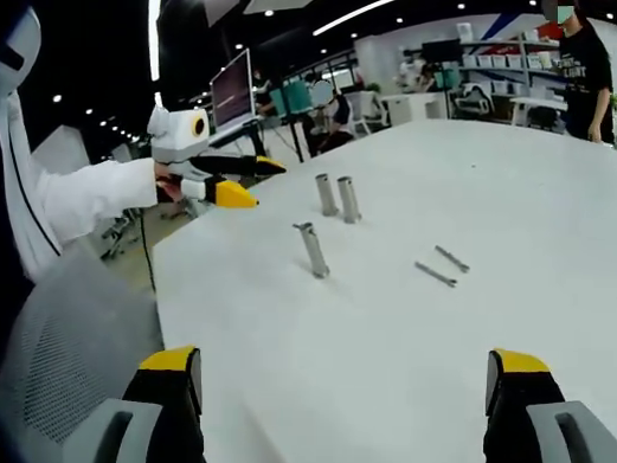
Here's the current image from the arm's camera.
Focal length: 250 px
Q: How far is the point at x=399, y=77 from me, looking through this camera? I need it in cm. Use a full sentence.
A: Looking through the camera, the point at x=399, y=77 is about 401.2 centimetres away.
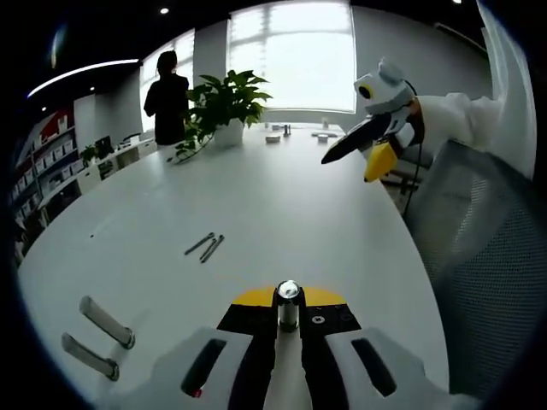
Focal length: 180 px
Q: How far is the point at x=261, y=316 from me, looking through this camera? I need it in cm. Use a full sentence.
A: Looking through the camera, the point at x=261, y=316 is about 7.5 centimetres away.
